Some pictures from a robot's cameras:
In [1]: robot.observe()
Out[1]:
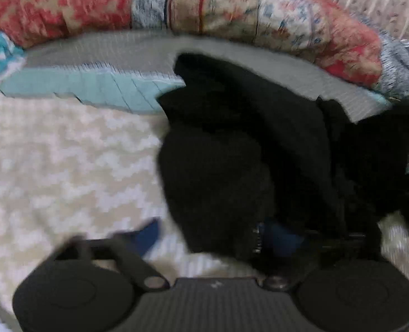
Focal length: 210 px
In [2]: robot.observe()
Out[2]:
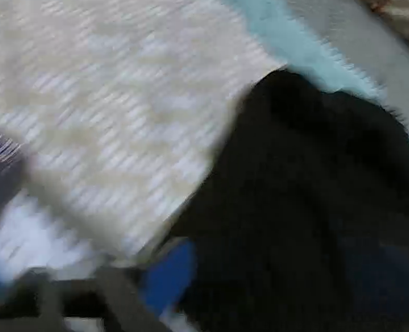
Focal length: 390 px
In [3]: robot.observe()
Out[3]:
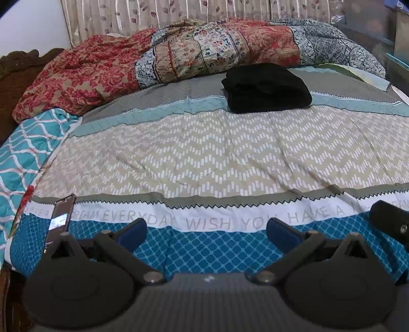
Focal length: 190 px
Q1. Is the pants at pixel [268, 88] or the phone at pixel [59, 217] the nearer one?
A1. phone

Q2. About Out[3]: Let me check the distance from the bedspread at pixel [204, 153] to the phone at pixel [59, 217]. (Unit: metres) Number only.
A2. 0.338

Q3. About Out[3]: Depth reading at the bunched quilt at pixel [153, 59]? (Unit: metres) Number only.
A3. 0.623

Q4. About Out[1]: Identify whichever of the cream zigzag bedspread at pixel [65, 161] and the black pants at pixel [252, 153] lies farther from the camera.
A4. cream zigzag bedspread

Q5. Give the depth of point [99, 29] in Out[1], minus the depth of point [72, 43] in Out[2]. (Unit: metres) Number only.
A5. 0.073

